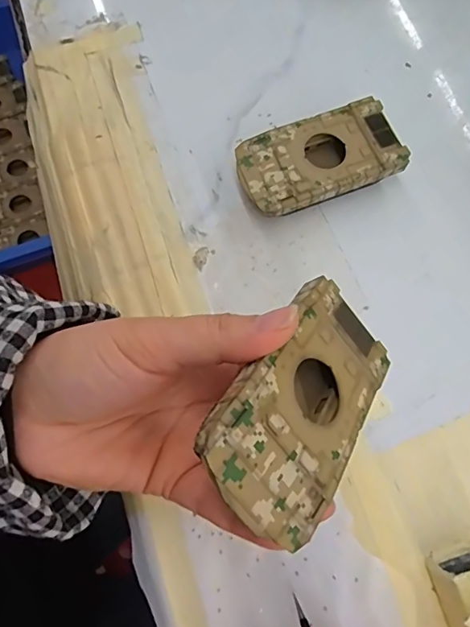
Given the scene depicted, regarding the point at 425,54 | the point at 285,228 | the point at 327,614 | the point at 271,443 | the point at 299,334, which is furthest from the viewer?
the point at 425,54

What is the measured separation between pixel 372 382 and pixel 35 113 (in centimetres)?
27.7

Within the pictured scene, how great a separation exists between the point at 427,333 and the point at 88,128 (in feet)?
0.796

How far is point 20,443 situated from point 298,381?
10.9 centimetres

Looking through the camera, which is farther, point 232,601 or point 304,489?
point 232,601

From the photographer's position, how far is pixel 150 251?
28.5cm

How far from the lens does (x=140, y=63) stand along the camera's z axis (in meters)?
0.326

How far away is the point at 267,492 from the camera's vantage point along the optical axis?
0.158m

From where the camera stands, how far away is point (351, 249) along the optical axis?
0.958ft

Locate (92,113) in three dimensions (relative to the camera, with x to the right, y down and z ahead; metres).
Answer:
(-0.091, -0.129, 0.308)

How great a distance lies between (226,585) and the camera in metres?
0.244

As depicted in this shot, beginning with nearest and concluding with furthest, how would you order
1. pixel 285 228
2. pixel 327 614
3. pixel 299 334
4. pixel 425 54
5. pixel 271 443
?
pixel 271 443, pixel 299 334, pixel 327 614, pixel 285 228, pixel 425 54

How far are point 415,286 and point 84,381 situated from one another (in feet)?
0.653

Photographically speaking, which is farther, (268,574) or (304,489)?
(268,574)

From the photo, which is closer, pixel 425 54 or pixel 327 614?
pixel 327 614

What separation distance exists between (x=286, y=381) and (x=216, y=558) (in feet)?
0.404

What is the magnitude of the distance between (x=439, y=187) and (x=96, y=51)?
0.249 m

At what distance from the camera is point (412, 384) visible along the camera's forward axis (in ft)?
0.890

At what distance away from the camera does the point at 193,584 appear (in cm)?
24.5

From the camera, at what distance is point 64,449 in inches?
7.61

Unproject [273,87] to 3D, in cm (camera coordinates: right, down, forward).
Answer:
(2.6, -15.4, 32.1)

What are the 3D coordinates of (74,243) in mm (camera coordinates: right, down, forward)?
(-94, -42, 287)

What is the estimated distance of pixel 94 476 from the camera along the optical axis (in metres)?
0.198
